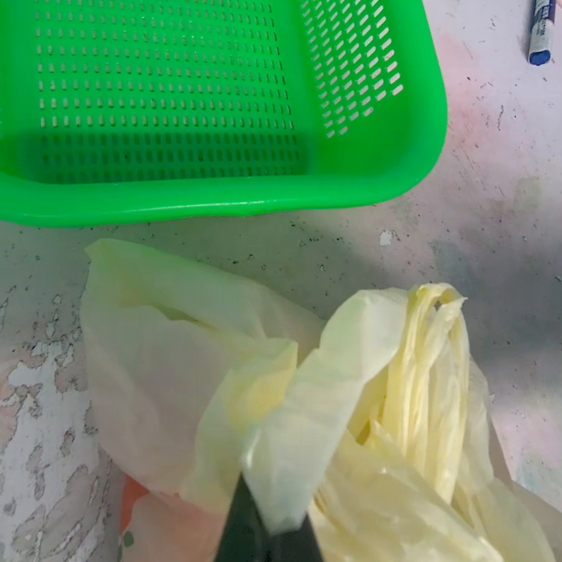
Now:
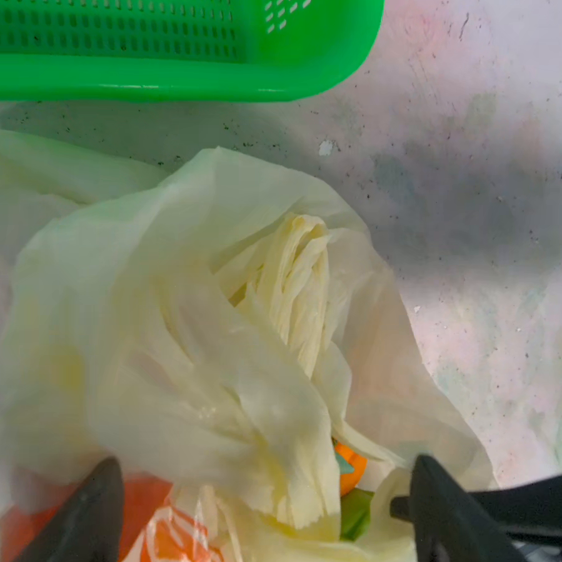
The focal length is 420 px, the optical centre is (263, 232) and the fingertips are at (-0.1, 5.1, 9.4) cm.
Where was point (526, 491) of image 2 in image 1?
out of view
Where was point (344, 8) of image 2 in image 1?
[409, 118]
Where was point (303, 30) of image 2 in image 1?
[367, 136]
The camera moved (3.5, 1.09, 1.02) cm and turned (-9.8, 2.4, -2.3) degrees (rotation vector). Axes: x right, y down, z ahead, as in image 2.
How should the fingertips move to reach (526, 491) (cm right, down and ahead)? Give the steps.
Same point in image 1: out of view, so can't triangulate
Estimated depth: about 12.3 cm
Right of the camera: about 7.7 cm
Down from the camera: about 7.0 cm
Offset = (right, down, depth) - fingertips = (7.7, 7.0, 12.3) - (-0.1, 5.1, 9.4) = (7.8, 1.9, 2.9) cm
Would closing now pinch that exact spot? no
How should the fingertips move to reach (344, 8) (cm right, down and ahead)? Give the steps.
Same point in image 1: (409, 118)
Lens distortion: small
With the camera's turn undone = (409, 118) rotated by (9.8, -2.4, 2.3) degrees = (404, 45)
Parallax in x = 404 - 344 = 60 px
Pixels from centre = 404 - 263 = 141 px
Depth = (focal length * move right - pixels from centre * move ahead) / parallax = (420 * 3.5 - 141 * 1.02) / 60 = (1470 - 143.82) / 60 = 1326.18 / 60 = 22.1 cm
Right of the camera: about 4.3 cm
Down from the camera: about -11.1 cm
Offset = (right, down, depth) - fingertips = (4.3, -11.1, 22.1) - (-0.1, 5.1, 9.4) = (4.4, -16.2, 12.7) cm
Would closing now pinch that exact spot? no
